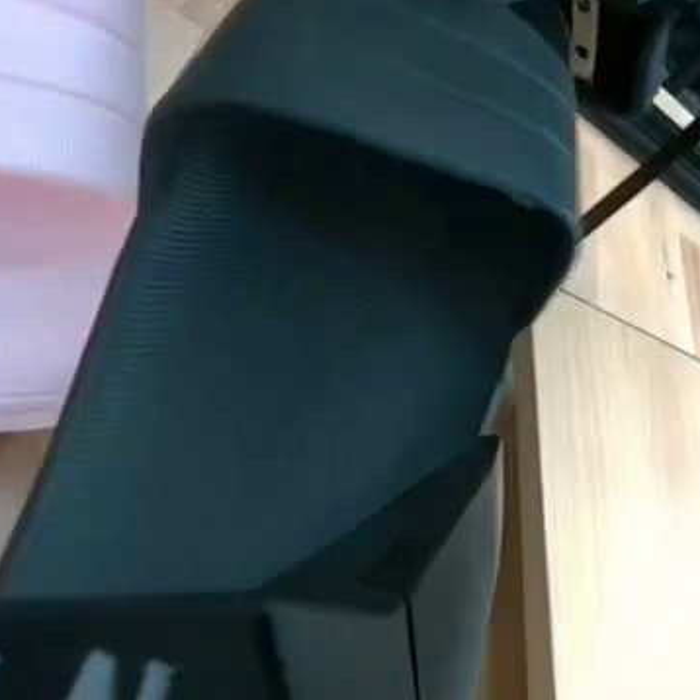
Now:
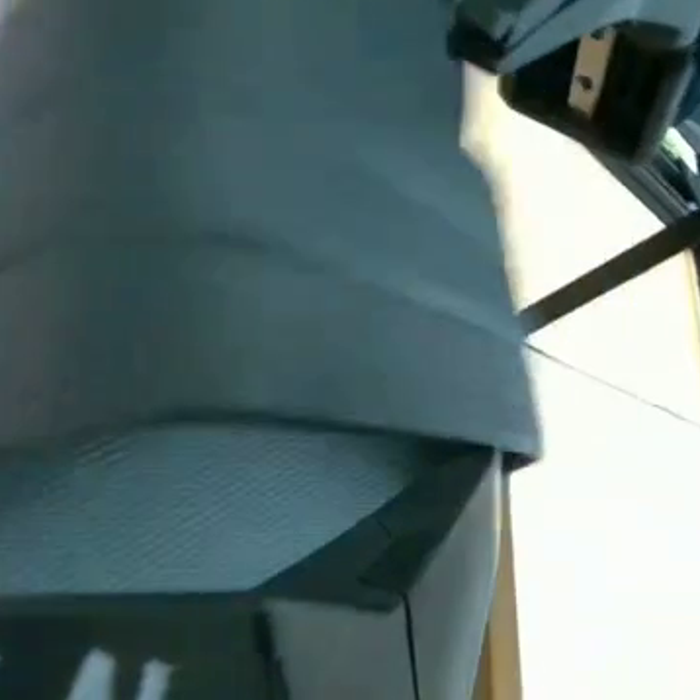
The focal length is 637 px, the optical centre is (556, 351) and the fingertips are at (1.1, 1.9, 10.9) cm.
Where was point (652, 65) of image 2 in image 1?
[635, 16]
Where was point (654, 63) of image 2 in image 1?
[633, 20]
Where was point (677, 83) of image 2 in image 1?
[658, 36]
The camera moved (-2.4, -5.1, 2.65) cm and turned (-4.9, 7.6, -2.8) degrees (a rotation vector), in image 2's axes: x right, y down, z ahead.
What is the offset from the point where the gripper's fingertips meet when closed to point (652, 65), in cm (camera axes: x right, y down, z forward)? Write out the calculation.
Same point in image 1: (635, 16)
Lens distortion: small
Corrected for the turn = (635, 16) rotated by (4.9, -7.6, 2.8) degrees = (570, -51)
Shift in y = -51 - 65 = -116 px
Pixels from centre = -51 - 351 = -402 px
Depth = (focal length * move down - pixels from centre * move ahead) / shift = (637 * (-5.1) - (-402) * 2.65) / (-116) = (-3248.7 - (-1065.3)) / (-116) = -2183.4 / (-116) = 18.8 cm
Right of the camera = (x - centre x) * depth / focal length = (652 - 556) * 18.8 / 637 = 2.8 cm
Down from the camera = (y - centre y) * depth / focal length = (65 - 351) * 18.8 / 637 = -8.4 cm
Offset = (right, down, depth) - fingertips = (2.8, -8.4, 18.8) - (1.1, 1.9, 10.9) = (1.7, -10.3, 7.9) cm
Would the fingertips close on that exact spot? no
